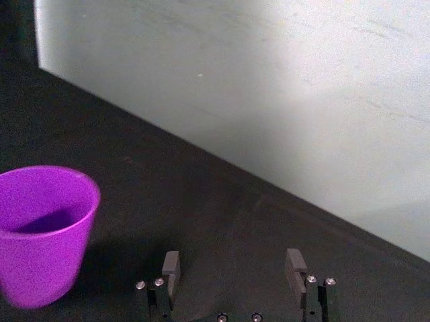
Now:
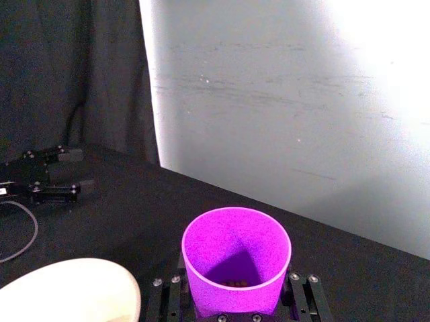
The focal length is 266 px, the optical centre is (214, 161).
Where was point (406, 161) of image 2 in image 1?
[285, 112]
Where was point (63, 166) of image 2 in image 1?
out of view
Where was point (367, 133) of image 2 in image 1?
[261, 80]
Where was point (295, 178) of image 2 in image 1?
[190, 113]
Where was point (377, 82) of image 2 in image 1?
[279, 31]
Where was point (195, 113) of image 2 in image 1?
[92, 18]
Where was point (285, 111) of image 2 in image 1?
[191, 39]
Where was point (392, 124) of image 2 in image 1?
[282, 75]
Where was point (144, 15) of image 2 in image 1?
out of view
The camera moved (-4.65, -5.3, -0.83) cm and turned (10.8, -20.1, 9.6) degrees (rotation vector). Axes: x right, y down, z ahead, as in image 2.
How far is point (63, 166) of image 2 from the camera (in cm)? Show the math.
Same point in image 1: out of view, so can't triangulate
Depth ≈ 67.5 cm
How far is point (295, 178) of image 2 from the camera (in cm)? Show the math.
Same point in image 1: (190, 113)
Lens distortion: small
With the camera's turn undone = (190, 113) rotated by (-10.8, 20.1, -9.6) degrees = (281, 160)
Shift in y = 160 - 178 = -18 px
Pixels from centre = 160 - 161 = -1 px
Depth = (focal length · move down - pixels from centre · move ahead) / shift = (266 · (-5.3) - (-1) · (-0.83)) / (-18) = (-1409.8 - 0.83) / (-18) = -1410.63 / (-18) = 78.4 cm
